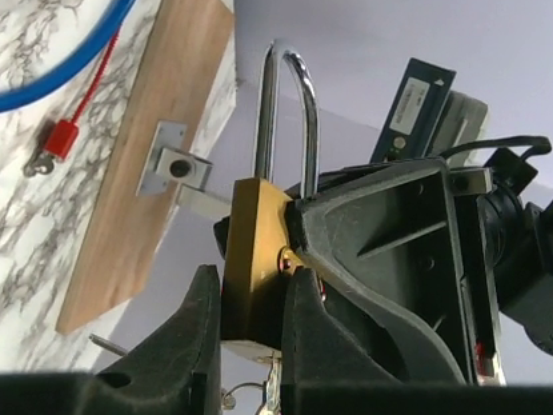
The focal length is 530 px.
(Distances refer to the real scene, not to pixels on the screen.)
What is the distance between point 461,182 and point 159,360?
157 mm

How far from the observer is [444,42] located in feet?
2.458

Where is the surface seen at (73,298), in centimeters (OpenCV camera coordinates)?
(-23.4, 10.5, 60.4)

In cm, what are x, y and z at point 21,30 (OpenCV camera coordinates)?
(-18.3, -12.8, 37.7)

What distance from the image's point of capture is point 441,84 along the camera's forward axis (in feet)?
1.563

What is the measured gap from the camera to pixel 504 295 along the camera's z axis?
0.928ft

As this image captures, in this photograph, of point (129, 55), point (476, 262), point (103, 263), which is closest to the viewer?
point (476, 262)

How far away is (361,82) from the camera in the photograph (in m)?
0.891

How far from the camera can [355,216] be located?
176mm

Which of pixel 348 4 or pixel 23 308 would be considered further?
pixel 348 4

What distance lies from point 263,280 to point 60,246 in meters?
0.471

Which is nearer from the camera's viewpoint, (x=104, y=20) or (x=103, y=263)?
(x=104, y=20)

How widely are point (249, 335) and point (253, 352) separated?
1.2cm

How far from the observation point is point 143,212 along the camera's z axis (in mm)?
703

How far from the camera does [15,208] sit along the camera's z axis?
1.476 feet

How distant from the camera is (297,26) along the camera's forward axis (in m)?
0.832

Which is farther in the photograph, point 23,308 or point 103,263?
point 103,263

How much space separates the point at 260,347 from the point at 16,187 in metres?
0.380

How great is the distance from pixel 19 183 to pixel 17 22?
5.40 inches

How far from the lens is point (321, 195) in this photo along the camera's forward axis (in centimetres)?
16.4

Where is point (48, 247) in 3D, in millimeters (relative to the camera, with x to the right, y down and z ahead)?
(-230, 40, 528)

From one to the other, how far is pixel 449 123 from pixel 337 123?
1.629ft

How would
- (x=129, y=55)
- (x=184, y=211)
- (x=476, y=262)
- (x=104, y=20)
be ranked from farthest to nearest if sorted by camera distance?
(x=184, y=211) → (x=129, y=55) → (x=104, y=20) → (x=476, y=262)
